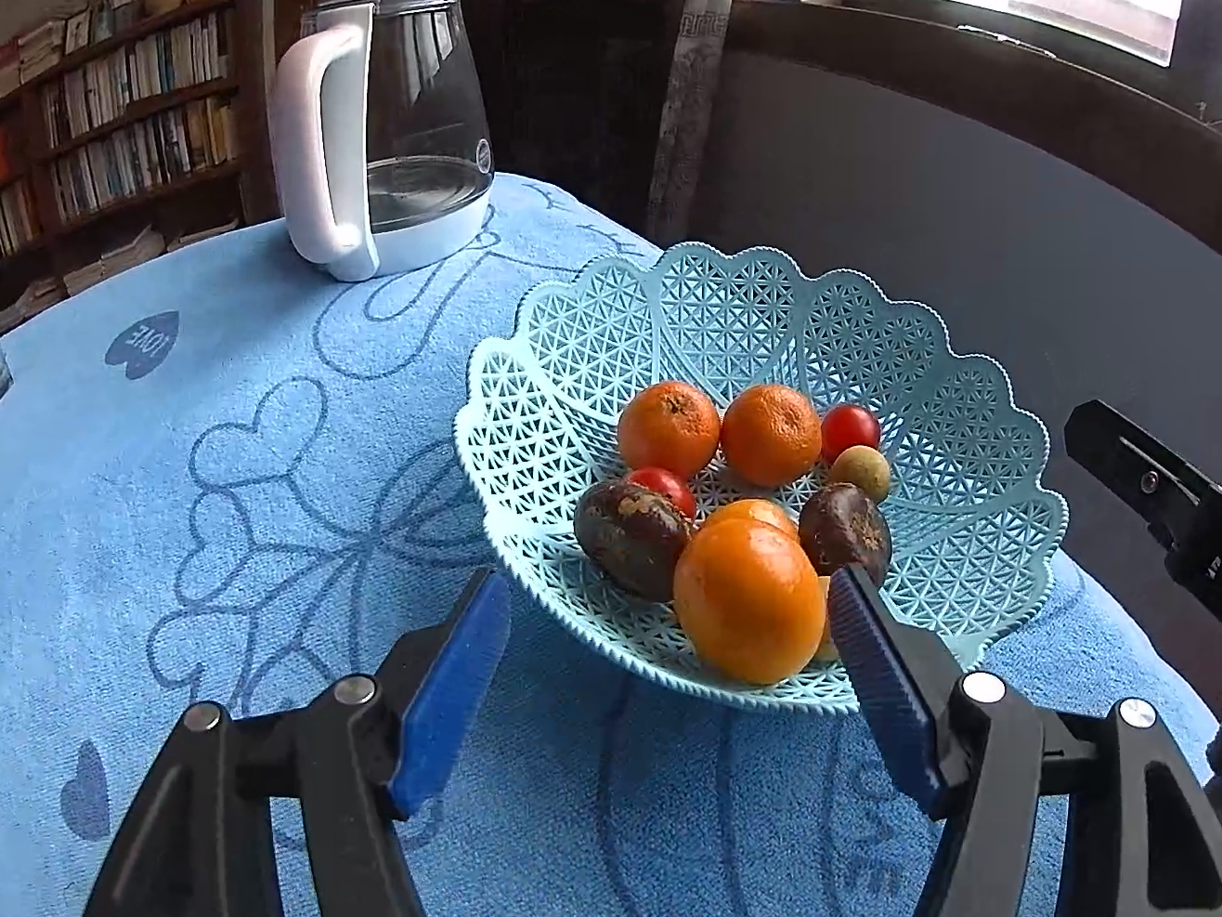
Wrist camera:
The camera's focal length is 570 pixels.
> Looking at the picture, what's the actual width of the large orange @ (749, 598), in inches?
roughly 1.5 inches
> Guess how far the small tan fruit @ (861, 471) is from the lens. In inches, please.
Somewhere near 8.2 inches.
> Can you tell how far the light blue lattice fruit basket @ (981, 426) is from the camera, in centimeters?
Around 21.4 centimeters.
